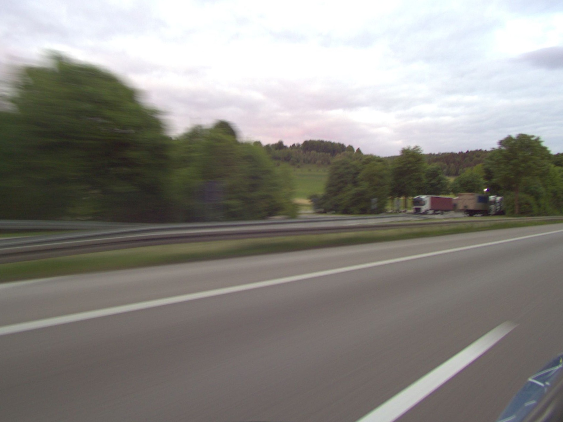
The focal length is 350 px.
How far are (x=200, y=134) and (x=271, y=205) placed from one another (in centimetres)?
1151

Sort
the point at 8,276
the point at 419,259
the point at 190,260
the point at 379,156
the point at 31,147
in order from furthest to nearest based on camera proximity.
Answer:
1. the point at 379,156
2. the point at 31,147
3. the point at 419,259
4. the point at 190,260
5. the point at 8,276

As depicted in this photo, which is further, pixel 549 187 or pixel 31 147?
pixel 549 187

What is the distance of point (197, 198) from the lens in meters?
33.9

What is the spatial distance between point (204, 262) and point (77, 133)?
639 inches

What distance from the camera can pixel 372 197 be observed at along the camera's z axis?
6817cm

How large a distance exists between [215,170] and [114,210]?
11949 millimetres

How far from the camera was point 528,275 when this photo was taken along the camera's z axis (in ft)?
26.7

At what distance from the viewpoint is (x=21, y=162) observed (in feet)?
64.9

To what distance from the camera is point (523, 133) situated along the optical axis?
167 feet

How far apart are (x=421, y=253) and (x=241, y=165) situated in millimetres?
28922

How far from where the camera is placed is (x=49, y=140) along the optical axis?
2180 cm

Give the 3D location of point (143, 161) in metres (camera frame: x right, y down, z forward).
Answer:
(-10.97, -3.80, 27.10)

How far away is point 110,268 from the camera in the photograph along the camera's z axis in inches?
311

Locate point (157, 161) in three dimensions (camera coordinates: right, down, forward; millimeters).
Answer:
(-9960, -3778, 27406)

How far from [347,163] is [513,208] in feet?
105

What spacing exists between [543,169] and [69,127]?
56197 mm

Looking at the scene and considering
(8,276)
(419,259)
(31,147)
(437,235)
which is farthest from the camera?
(31,147)

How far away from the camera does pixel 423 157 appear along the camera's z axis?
80.3 meters

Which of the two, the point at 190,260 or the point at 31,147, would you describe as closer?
the point at 190,260

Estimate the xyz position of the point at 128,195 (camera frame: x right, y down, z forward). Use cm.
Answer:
(-1127, -111, 2499)

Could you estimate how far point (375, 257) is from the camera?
10.6 metres

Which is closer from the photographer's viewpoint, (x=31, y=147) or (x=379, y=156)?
(x=31, y=147)
